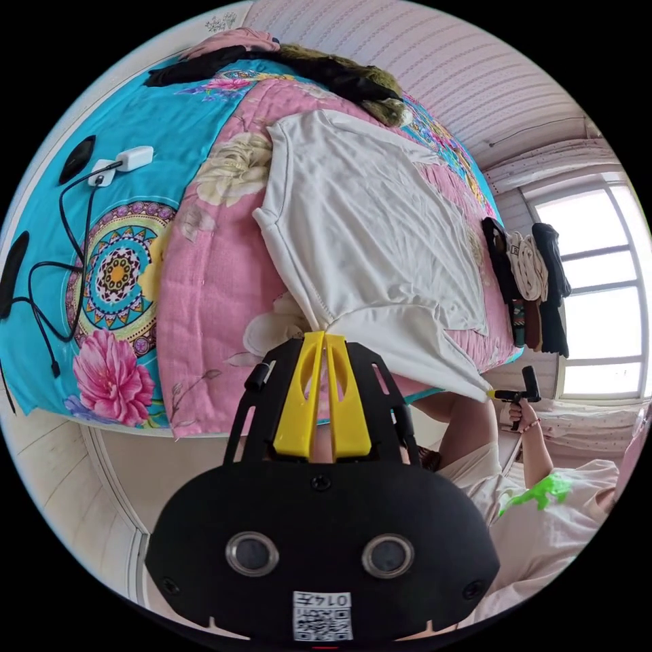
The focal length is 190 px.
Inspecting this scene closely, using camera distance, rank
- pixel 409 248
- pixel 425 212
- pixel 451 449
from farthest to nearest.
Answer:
pixel 451 449, pixel 425 212, pixel 409 248

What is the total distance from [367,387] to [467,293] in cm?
53.3

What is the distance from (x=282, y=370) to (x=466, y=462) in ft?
2.176

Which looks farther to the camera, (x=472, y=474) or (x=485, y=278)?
(x=485, y=278)

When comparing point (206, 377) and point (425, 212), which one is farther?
point (425, 212)

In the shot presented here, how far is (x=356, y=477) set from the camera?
47mm

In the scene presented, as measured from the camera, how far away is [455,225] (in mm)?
472

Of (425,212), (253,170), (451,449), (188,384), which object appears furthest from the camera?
(451,449)

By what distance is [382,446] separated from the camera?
0.060 m

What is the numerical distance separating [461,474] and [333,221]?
711 mm

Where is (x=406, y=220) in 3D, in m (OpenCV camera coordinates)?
(0.158, -0.225, 0.325)

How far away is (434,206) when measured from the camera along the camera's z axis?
1.318 feet

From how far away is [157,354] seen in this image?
14.7 cm

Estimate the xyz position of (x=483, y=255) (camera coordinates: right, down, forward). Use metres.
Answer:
(0.650, -0.322, 0.594)

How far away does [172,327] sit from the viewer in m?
0.152

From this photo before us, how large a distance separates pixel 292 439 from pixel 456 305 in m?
0.480

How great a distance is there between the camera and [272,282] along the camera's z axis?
201mm

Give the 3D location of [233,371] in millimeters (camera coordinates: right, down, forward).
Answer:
(-98, 41, 184)

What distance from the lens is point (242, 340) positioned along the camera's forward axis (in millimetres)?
187

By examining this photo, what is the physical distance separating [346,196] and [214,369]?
309 mm

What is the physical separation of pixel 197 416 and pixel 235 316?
119 mm

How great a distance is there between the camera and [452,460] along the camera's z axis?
17.68 inches

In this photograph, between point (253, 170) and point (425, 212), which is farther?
point (425, 212)
